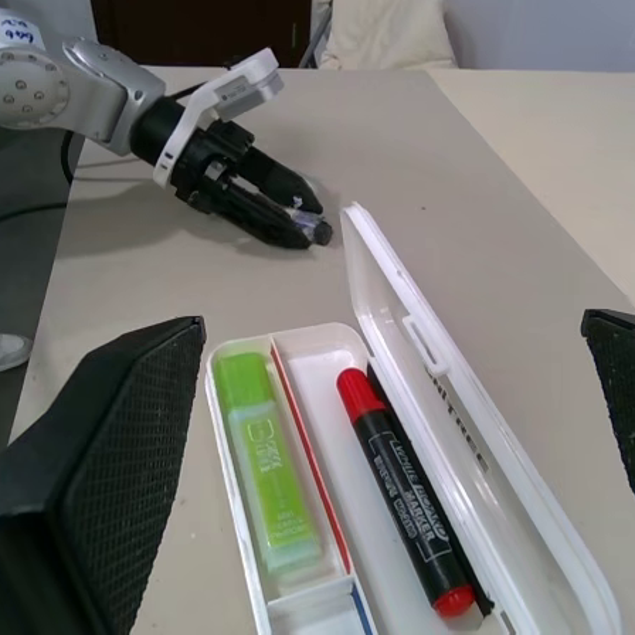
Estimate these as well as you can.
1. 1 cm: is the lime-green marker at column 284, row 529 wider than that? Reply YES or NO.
YES
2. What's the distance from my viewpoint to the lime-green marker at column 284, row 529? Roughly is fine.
I'd say 24 cm.
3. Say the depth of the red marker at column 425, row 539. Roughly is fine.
23 cm, roughly.
